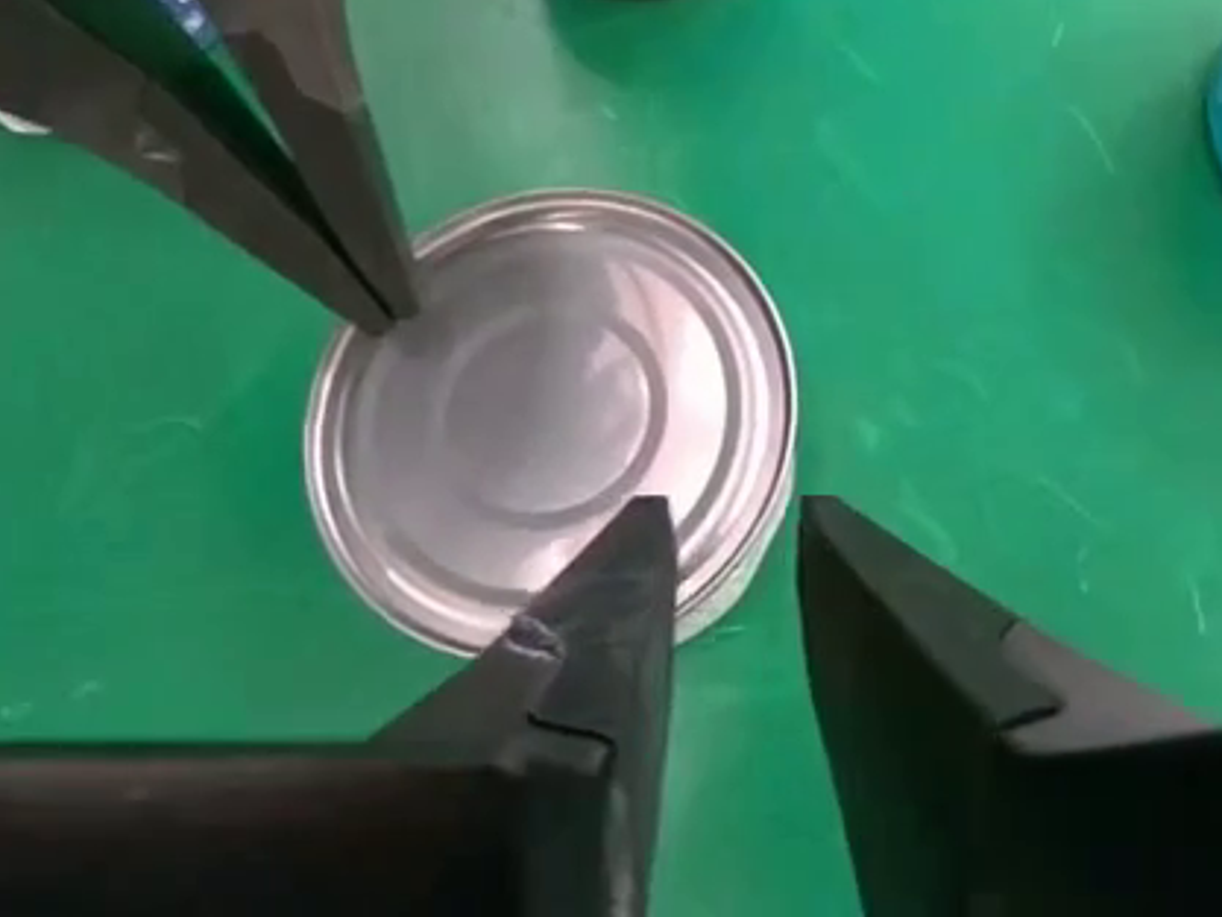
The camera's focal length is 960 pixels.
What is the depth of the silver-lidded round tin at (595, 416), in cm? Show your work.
Actual size ≈ 8.4 cm
Edge pixels: (303, 437), (797, 403)
Size in the image = sqrt((797 - 303)^2 + (437 - 403)^2) = 495 px
Depth = focal length * actual size / size in the image = 960 * 8.4 / 495 = 16.3 cm
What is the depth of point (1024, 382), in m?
0.187
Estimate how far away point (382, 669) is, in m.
0.184
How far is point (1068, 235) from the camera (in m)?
0.197
